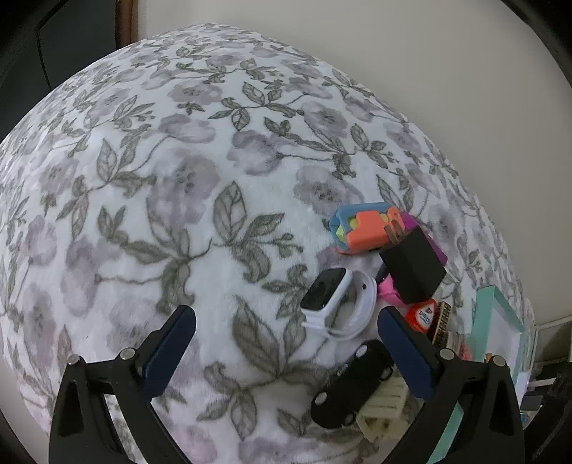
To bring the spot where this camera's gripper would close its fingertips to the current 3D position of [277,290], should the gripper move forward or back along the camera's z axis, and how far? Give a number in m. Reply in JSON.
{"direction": "forward", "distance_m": 0.025}

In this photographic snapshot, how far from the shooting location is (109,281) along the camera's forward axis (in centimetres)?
12.3

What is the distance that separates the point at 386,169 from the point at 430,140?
0.617 ft

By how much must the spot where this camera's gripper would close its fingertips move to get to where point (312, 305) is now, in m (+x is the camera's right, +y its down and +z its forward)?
(0.018, 0.004, 0.008)

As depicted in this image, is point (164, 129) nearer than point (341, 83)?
Yes

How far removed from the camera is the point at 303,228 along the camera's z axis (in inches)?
6.98

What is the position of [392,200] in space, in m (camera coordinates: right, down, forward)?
(0.118, -0.049, 0.218)

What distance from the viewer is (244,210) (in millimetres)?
169

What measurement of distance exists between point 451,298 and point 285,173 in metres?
0.233

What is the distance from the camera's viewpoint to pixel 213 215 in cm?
16.1

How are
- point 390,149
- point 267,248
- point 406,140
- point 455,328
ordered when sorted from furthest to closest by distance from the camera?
point 406,140 > point 390,149 > point 455,328 > point 267,248

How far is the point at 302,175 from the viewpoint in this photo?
0.642 feet

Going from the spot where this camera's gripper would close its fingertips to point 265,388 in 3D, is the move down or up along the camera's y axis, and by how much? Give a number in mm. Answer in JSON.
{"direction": "down", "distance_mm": 65}

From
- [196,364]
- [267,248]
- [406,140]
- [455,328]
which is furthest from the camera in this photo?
[406,140]

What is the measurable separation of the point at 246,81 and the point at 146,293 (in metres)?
0.279

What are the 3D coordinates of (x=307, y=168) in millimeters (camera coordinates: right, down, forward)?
(21, -73, 200)

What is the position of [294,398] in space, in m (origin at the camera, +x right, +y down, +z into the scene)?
(0.007, 0.111, 0.130)

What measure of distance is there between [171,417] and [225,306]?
96 millimetres

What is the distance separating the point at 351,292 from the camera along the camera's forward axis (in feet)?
0.555

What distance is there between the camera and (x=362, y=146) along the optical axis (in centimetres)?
23.7

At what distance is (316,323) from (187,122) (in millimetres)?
223

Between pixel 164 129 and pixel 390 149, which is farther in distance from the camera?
pixel 390 149

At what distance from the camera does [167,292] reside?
0.134 meters

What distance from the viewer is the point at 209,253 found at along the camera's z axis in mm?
151

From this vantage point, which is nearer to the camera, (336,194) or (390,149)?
(336,194)

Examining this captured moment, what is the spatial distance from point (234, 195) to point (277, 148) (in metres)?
0.070

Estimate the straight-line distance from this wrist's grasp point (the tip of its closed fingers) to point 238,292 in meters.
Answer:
0.037
